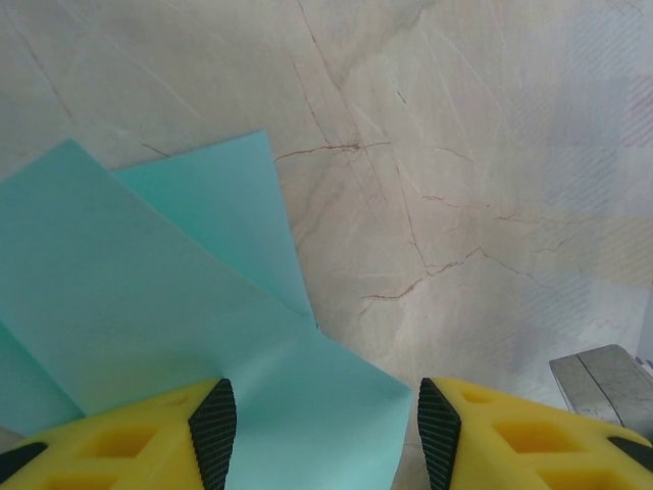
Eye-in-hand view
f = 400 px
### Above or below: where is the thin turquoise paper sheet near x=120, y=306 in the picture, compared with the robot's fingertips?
above

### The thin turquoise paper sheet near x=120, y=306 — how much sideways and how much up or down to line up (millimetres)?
left 38 mm, then up 29 mm

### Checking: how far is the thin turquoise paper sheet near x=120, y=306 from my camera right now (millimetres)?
75 mm

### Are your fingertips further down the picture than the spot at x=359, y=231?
yes

